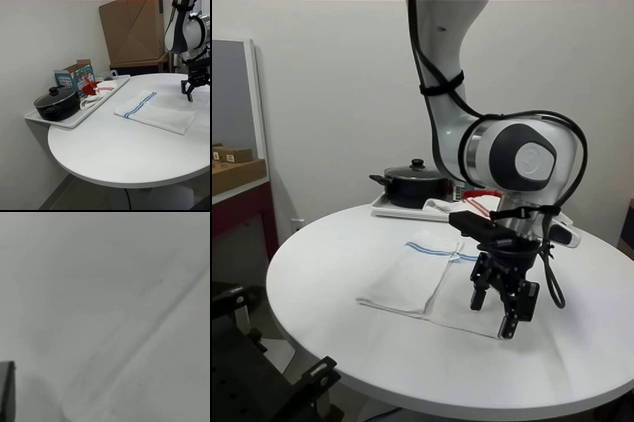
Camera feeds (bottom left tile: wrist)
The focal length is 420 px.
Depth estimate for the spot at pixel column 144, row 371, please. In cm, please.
17.7 cm

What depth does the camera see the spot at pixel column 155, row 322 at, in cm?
17.7 cm

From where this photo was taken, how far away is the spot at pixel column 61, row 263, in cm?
17.7 cm

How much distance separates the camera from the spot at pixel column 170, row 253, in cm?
17.7 cm

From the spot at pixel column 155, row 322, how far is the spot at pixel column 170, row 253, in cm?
2.9 cm

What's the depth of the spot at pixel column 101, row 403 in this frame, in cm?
17.7 cm

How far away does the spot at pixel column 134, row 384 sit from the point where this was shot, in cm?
17.7 cm

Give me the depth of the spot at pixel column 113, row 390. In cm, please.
17.7 cm

